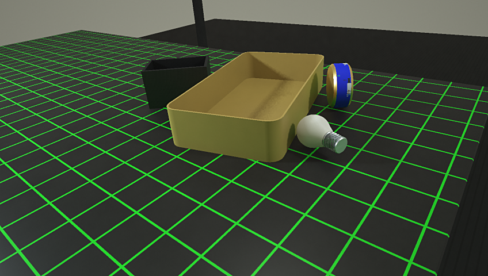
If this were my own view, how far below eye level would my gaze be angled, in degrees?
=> 29
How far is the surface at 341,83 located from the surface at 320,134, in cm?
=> 16
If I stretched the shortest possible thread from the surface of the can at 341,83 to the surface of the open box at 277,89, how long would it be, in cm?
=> 2
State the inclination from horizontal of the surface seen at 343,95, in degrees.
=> 85
